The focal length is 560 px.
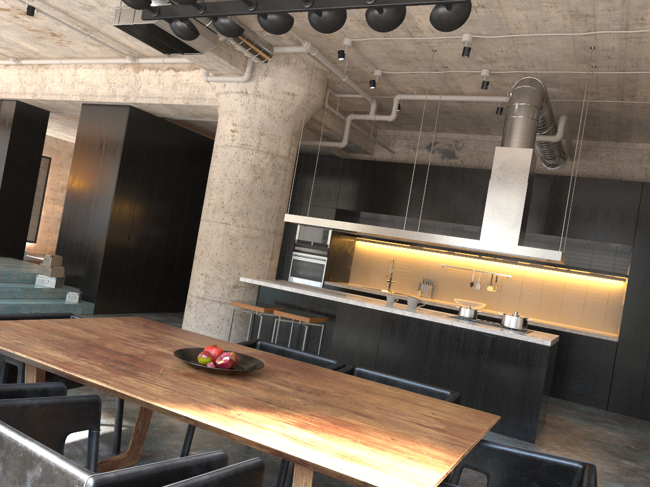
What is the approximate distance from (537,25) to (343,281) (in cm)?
575

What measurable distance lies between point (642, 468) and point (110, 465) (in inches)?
174

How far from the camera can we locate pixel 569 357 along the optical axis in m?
7.55

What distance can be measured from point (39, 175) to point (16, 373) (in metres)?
14.9

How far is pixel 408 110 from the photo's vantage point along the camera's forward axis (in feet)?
28.5

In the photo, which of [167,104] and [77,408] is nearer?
[77,408]

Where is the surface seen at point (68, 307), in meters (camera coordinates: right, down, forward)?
(-3.45, 0.86, 7.57)

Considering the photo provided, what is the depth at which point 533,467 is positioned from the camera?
2325mm

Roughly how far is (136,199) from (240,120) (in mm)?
2444

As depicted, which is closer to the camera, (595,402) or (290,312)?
(290,312)

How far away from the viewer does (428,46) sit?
610cm

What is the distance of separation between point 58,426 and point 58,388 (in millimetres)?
230

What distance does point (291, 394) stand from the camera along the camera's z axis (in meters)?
2.45

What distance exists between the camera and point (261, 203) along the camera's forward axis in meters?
6.92

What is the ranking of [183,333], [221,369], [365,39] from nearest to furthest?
[221,369] < [183,333] < [365,39]

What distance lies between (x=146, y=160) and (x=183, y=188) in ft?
3.03

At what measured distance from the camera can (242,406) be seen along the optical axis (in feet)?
7.07

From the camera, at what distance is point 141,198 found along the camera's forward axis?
8.46 meters

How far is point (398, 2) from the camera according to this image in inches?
95.3

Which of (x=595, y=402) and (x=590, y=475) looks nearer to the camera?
(x=590, y=475)

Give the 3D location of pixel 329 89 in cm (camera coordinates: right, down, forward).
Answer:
(5, -200, 727)

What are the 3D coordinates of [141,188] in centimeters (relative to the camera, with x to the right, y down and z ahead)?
(-274, -82, 843)

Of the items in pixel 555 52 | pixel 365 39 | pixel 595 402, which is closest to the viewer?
pixel 555 52
